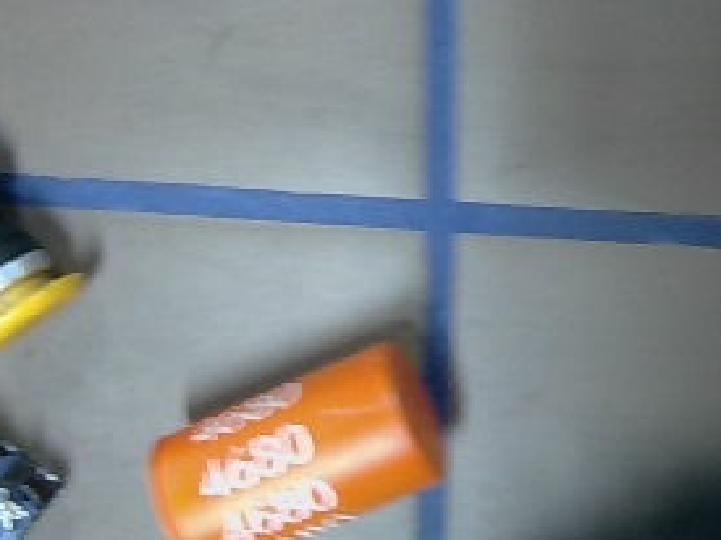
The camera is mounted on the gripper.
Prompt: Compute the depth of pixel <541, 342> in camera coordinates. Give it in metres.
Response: Approx. 0.391 metres.

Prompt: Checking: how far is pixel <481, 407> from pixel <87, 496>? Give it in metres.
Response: Approx. 0.135 metres.

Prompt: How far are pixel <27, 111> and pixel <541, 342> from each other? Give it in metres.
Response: Approx. 0.179 metres.

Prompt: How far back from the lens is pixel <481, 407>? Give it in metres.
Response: Approx. 0.398 metres.

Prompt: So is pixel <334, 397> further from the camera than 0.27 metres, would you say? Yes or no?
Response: Yes.

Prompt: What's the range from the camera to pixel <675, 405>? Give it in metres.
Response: Approx. 0.387 metres.

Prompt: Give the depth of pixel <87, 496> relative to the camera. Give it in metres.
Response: Approx. 0.424 metres.

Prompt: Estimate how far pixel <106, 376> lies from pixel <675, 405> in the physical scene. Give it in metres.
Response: Approx. 0.186 metres.

